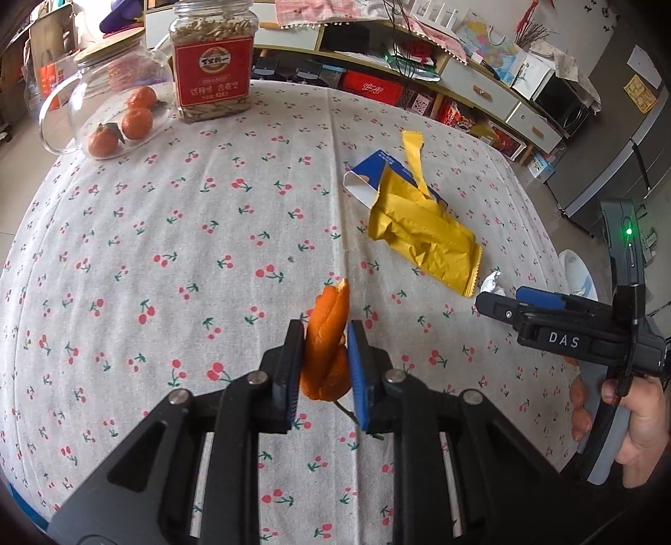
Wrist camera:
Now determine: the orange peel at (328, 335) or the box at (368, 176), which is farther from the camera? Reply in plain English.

Looking at the orange peel at (328, 335) and the box at (368, 176), the one further back is the box.

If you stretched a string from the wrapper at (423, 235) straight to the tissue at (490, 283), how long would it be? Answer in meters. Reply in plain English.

In the real scene, the wrapper at (423, 235) and the tissue at (490, 283) are separated by 0.080 m, point to point.

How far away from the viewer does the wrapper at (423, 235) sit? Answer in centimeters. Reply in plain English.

From the viewpoint of this photo, the wrapper at (423, 235) is 19.9 cm away.

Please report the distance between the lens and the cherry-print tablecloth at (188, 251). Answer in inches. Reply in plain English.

Along the camera's viewing axis, the cherry-print tablecloth at (188, 251) is 6.6 in out.

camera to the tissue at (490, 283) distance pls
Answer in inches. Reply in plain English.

In this image, the depth of the tissue at (490, 283) is roughly 7.8 in.

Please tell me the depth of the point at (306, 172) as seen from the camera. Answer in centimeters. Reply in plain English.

The range from the camera to the point at (306, 172) is 22.7 cm.

